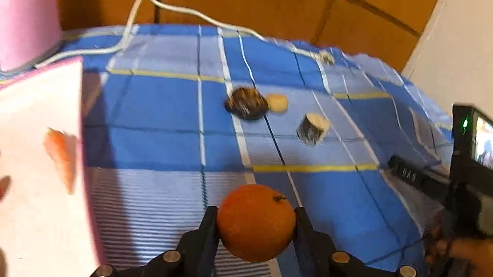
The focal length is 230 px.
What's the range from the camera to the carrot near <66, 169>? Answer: Approximately 139 mm.
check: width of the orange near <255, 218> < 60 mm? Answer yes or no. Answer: yes
